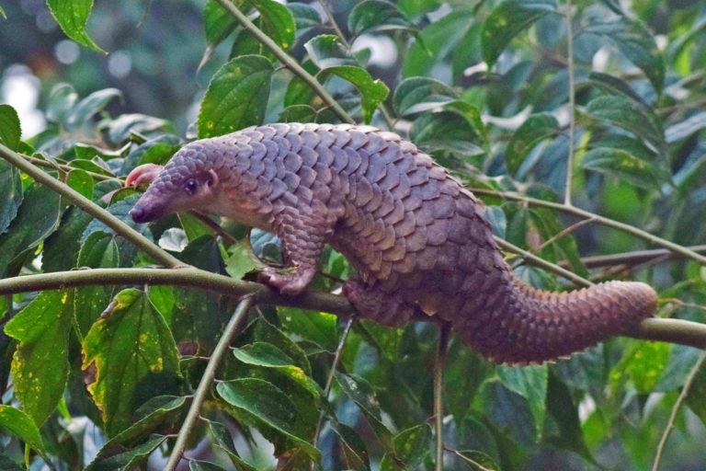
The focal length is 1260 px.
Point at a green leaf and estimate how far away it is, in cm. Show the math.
Pixel: (128, 359)
Endpoints: (117, 432), (139, 291)
Span in pixels = sqrt((139 - 117)^2 + (432 - 291)^2) = 143 px
Actual span: about 14.5 cm
Depth = focal length * actual span / span in pixels = 1260 * 14.5 / 143 = 127.8 cm
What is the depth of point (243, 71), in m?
1.49
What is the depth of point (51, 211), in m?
1.38
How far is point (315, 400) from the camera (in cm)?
133.3
